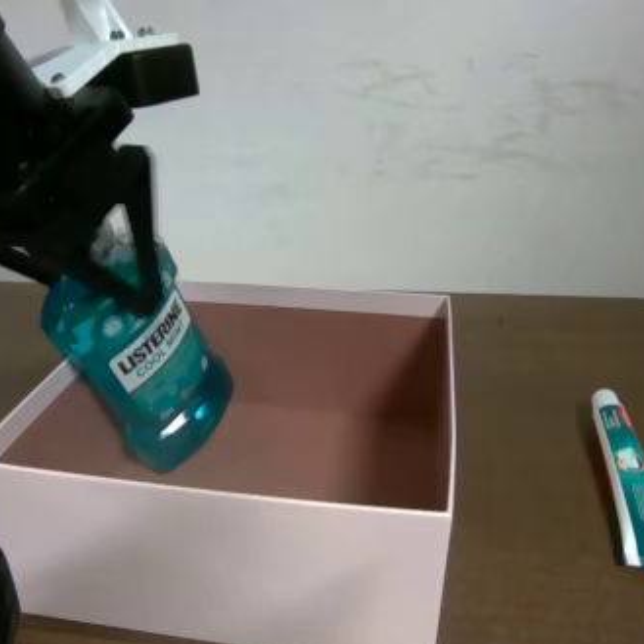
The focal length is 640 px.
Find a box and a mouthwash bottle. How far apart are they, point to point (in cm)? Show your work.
Box: at (271, 549), depth: about 23.8 cm
Mouthwash bottle: at (149, 365), depth: about 32.6 cm
Difference in the image plane: about 9.6 cm
Depth difference = 32.6 - 23.8 = 8.8 cm
Straight-line distance = sqrt(difference in the image plane^2 + depth difference^2) = sqrt(9.6^2 + 8.8^2) = 13.0 cm
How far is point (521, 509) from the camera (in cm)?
35.6
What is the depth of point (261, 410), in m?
0.443
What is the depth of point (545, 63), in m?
0.519
